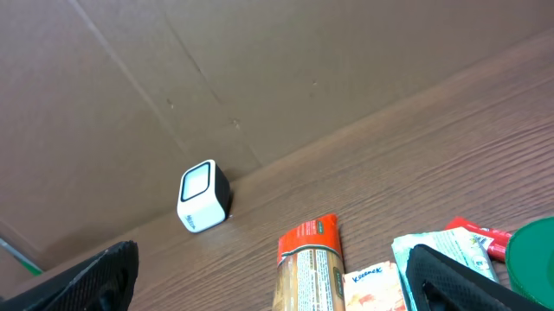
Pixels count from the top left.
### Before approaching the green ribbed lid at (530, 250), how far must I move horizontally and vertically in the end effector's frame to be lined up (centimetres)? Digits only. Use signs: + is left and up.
(-14.0, -4.0)

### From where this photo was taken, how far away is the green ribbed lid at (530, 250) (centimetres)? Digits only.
15.3

